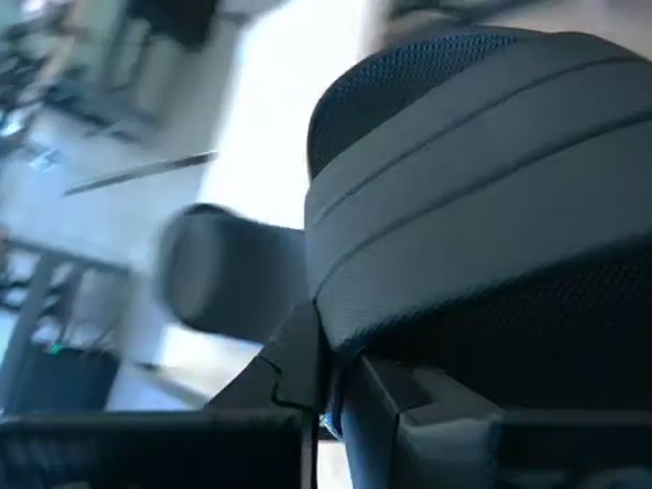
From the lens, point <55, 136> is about 140.8 inches away.
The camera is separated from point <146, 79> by 124.0 inches.
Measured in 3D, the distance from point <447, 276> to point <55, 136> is 169.5 inches.
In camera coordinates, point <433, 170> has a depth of 3.9 inches.
